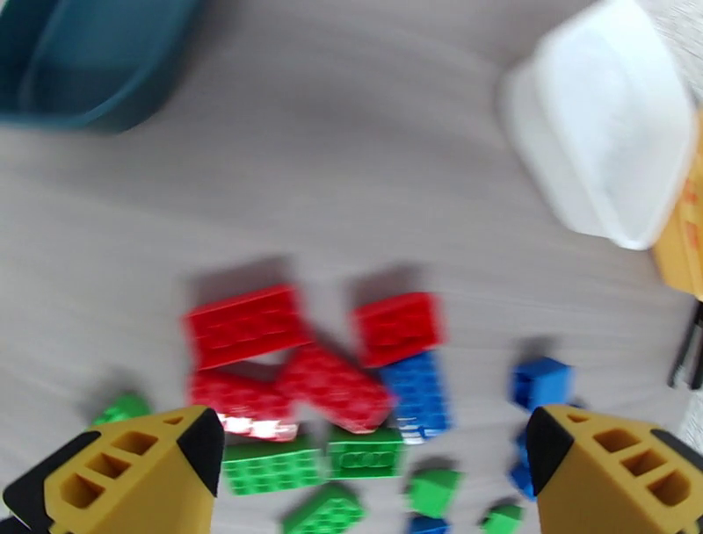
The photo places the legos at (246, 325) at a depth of 0.186 m.
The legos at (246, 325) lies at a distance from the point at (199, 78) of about 0.149 m.
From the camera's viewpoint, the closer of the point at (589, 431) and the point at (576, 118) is the point at (589, 431).
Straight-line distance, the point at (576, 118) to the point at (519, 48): 0.077 m.
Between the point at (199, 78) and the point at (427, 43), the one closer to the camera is the point at (199, 78).
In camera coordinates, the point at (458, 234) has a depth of 0.238 m.
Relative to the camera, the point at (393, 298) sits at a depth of 0.228 m.
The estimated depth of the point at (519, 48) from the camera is 0.244 m.
